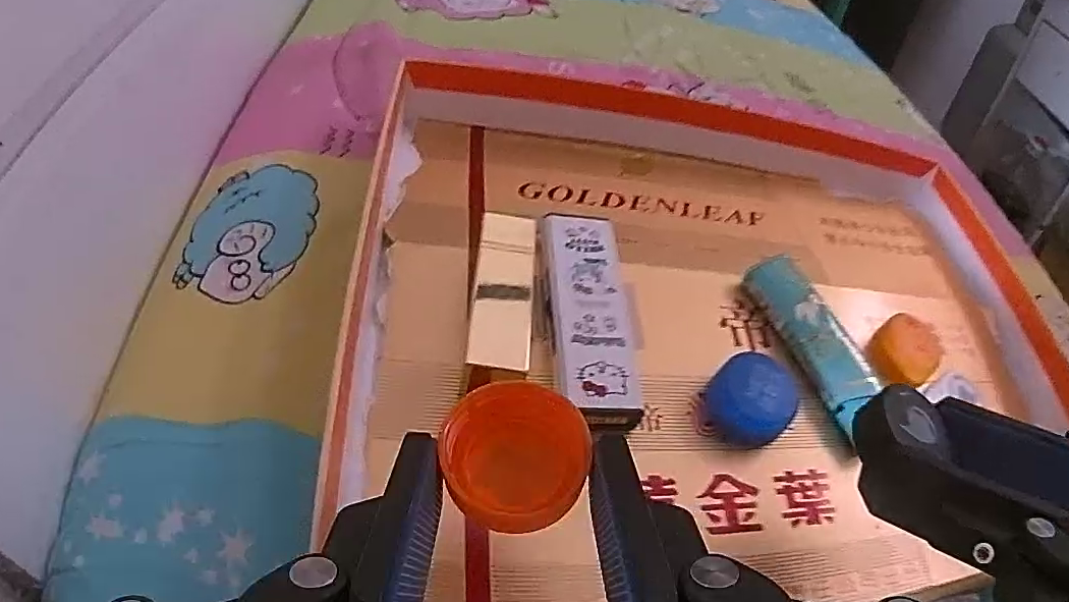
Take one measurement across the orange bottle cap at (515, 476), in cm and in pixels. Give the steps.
Real span ≈ 3.2 cm
Edges: (515, 379), (515, 535)
Apparent span = 535 − 379 = 156 px
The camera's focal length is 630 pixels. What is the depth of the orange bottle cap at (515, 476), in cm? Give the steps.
Distance from the camera = focal length × real span / apparent span = 630 × 3.2 / 156 = 12.9 cm
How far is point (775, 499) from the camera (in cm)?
17.7
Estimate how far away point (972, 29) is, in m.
1.666
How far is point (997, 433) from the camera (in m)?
0.128
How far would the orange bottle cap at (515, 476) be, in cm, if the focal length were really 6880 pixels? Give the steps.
Distance from the camera = focal length × real span / apparent span = 6880 × 3.2 / 156 = 141.1 cm
